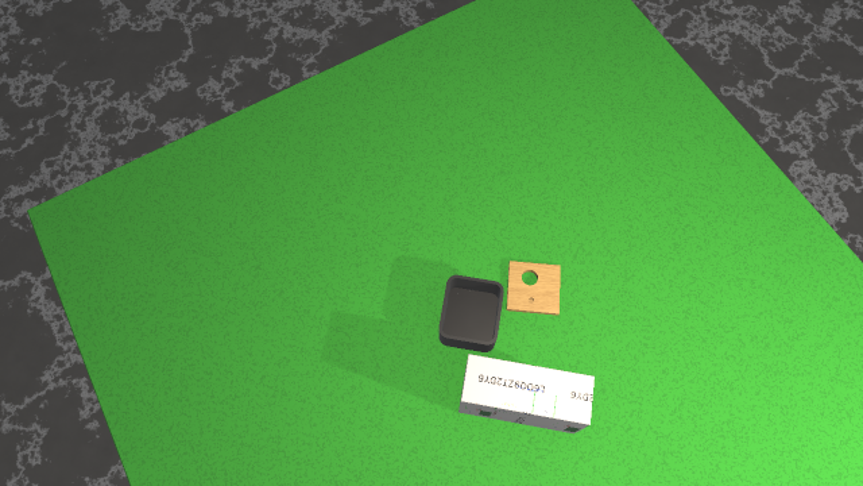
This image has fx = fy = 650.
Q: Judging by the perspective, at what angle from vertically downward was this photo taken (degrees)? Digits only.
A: 22
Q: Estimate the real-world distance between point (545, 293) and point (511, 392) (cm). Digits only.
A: 17.9
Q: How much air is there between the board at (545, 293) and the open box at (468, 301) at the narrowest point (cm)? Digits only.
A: 0.8
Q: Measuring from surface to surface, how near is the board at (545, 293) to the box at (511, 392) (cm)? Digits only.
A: 8.8
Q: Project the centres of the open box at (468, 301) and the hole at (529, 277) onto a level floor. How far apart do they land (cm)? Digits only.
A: 9.8
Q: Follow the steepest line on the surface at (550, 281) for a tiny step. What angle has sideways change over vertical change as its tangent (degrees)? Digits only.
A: 90
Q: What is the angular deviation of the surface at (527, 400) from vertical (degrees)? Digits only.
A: 90
